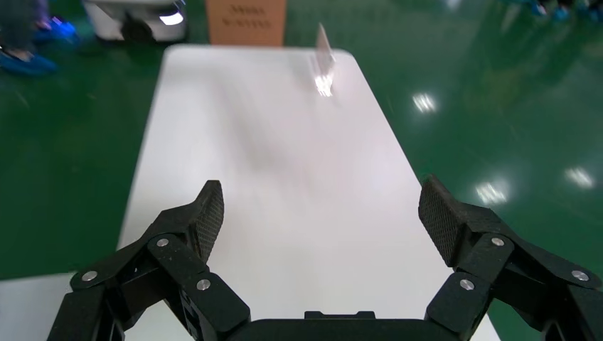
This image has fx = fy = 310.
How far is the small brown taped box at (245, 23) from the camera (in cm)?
115.0
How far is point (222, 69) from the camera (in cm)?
79.6
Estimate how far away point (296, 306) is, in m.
0.487
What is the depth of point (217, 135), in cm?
67.0
